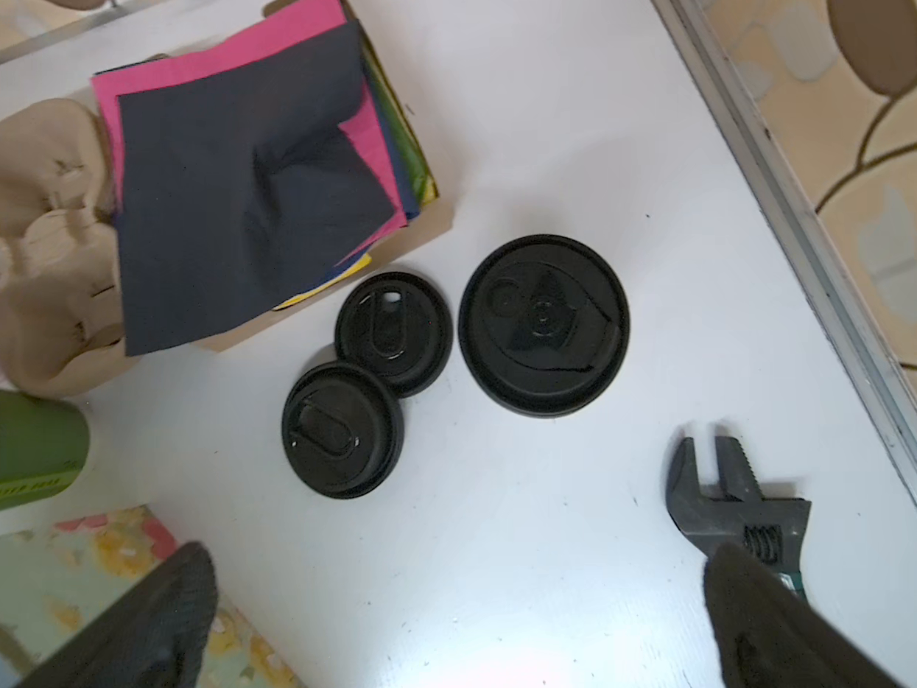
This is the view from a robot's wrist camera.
<question>How much more must the gripper move forward for its fingers to be level with the takeout coffee (mm)? Write numbers in words.</question>
<answer>One hundred fifty millimetres.</answer>
<question>Which way should the end effector shift to line up with the takeout coffee, left or right?</question>
<answer>Right.</answer>
<question>Sideways, where's the black adjustable wrench compared to the fingertips (mm)? Write numbers in words.</question>
<answer>One hundred seventy-four millimetres right.</answer>
<question>what's the forward distance to the black adjustable wrench from the fingertips along the tool axis
I need it in mm. Write numbers in words.</question>
<answer>One hundred fifty-nine millimetres.</answer>
